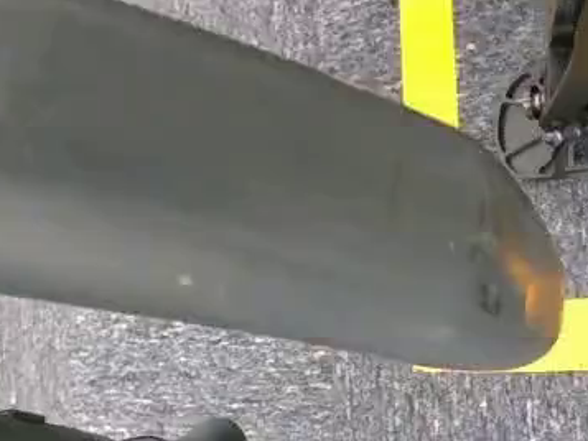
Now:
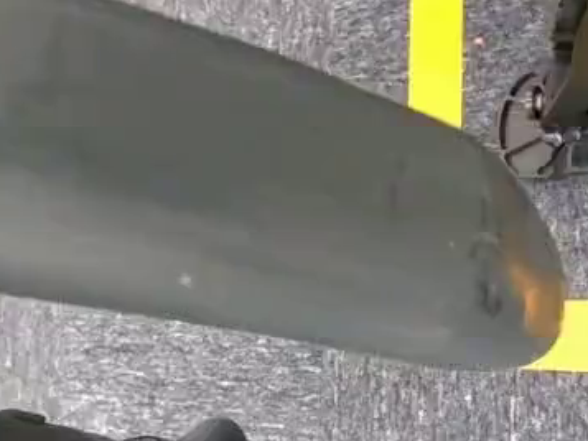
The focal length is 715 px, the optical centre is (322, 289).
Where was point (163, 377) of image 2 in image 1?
[172, 404]
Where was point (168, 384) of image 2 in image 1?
[177, 410]
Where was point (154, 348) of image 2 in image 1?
[160, 375]
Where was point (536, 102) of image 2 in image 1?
[534, 102]
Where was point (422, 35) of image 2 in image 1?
[413, 44]
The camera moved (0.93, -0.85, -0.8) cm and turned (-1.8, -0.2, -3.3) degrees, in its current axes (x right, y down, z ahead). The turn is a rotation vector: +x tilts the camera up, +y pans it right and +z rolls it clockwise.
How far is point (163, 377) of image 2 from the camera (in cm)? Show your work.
Match in image 1: (172, 404)
Lens distortion: small
Corrected for the turn = (172, 404) rotated by (1.8, 0.2, 3.3) degrees = (170, 372)
Disparity in x = 170 − 163 = 7 px, too small to triangulate
Estimated depth ≈ 98.3 cm
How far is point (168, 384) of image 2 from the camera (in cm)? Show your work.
Match in image 1: (177, 410)
Lens distortion: small
Corrected for the turn = (177, 410) rotated by (1.8, 0.2, 3.3) degrees = (174, 379)
Disparity in x = 174 − 168 = 6 px, too small to triangulate
Estimated depth ≈ 97.5 cm
